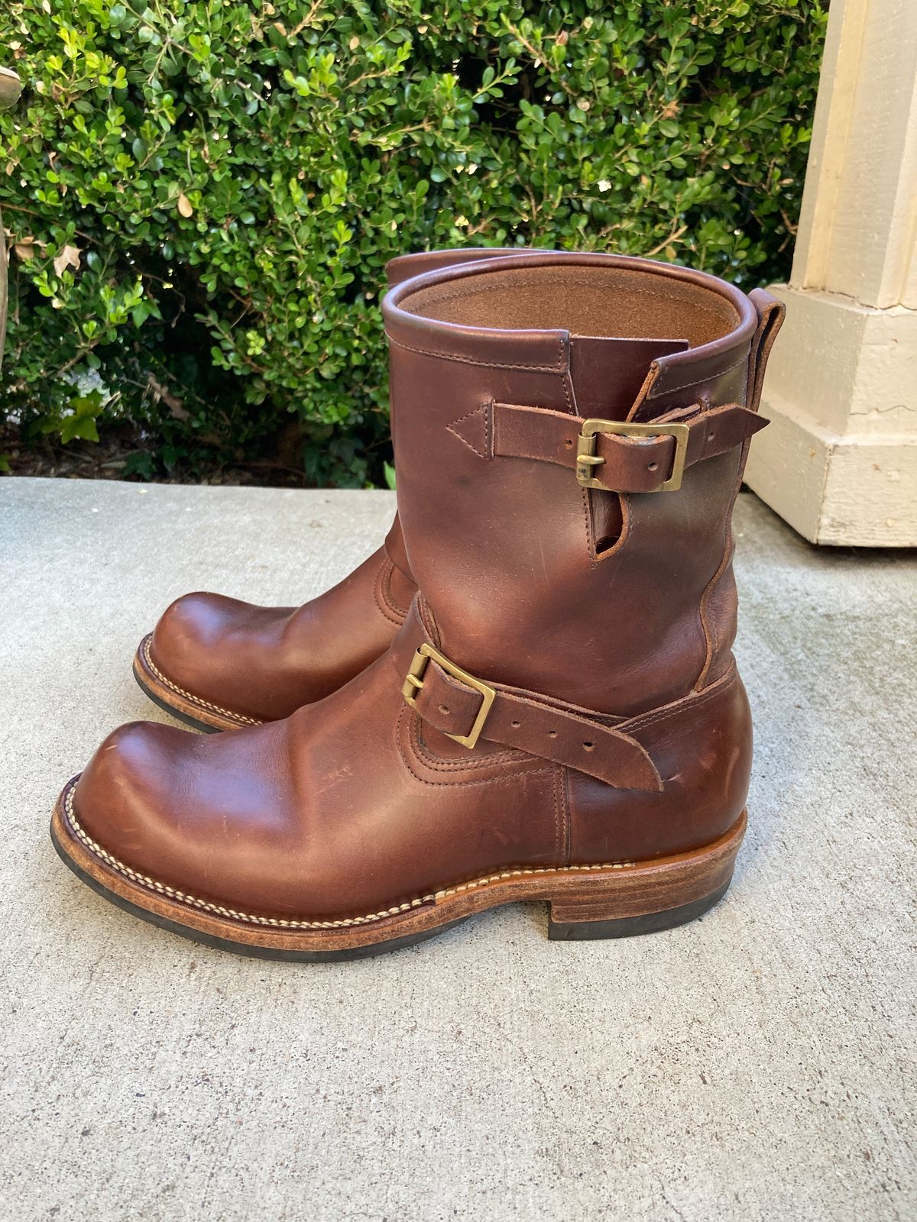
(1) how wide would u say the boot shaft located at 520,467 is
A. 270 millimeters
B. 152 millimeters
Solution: B.
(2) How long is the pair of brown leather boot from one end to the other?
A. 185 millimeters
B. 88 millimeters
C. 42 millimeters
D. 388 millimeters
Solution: D.
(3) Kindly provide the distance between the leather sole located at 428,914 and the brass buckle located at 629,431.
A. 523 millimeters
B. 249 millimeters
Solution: B.
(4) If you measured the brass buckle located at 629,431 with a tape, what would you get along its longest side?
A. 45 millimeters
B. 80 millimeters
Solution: A.
